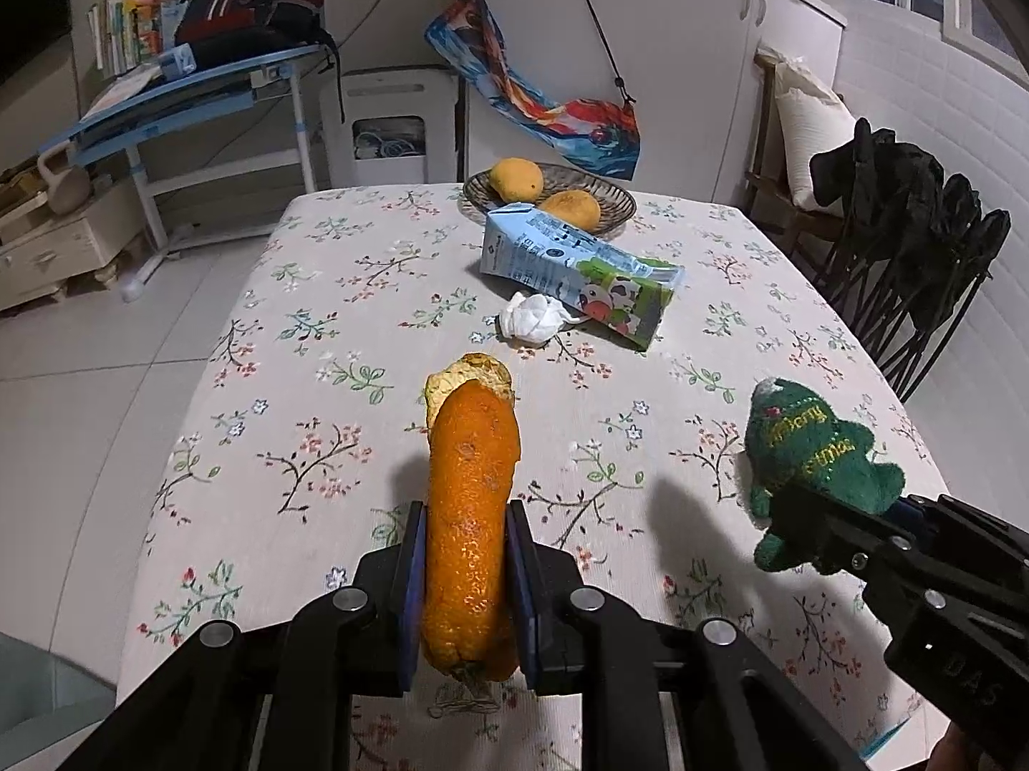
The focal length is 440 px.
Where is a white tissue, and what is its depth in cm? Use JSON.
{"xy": [533, 318], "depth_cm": 23.3}
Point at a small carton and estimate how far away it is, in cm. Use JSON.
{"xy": [536, 250], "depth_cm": 24.3}
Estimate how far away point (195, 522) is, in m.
0.164
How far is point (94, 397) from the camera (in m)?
0.782
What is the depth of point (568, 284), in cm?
24.1
